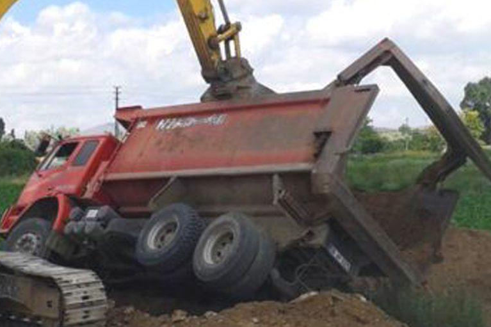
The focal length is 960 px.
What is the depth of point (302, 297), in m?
9.320
